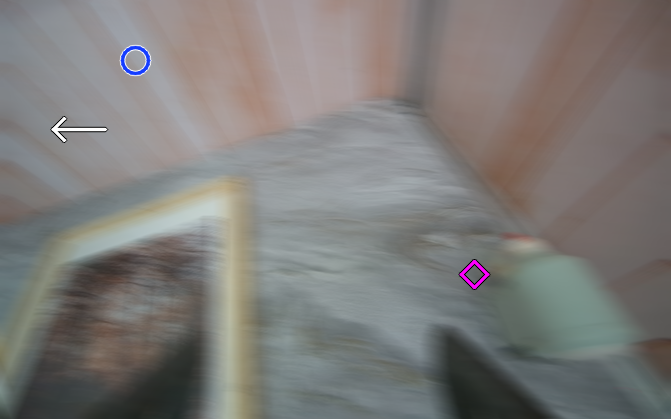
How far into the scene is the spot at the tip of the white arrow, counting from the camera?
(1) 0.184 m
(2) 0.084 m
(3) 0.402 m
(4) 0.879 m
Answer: 3
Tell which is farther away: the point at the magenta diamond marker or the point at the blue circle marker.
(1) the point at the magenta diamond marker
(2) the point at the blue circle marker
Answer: 2
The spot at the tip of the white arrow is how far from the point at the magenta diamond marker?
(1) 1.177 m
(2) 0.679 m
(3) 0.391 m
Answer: 2
